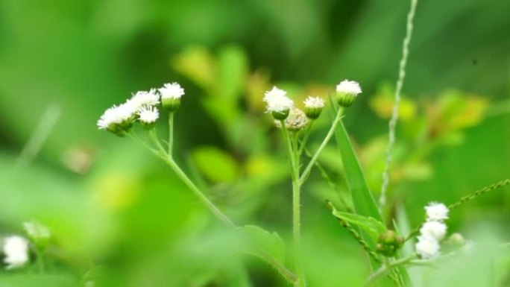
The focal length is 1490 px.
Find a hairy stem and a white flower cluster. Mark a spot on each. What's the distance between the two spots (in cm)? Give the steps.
Hairy stem: pixel (214, 208), depth ≈ 30.7 cm
White flower cluster: pixel (139, 109), depth ≈ 32.6 cm
Difference across the image ≈ 2.7 cm
Depth difference = 32.6 - 30.7 = 1.9 cm
Total distance = √(difference across the image² + depth difference²) = √(2.7² + 1.9²) = 3.3 cm
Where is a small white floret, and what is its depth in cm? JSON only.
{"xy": [115, 115], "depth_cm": 32.5}
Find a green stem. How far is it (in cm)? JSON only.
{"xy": [320, 147], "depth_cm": 31.3}
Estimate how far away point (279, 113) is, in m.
0.316
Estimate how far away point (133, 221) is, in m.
0.234
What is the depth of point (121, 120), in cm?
32.4
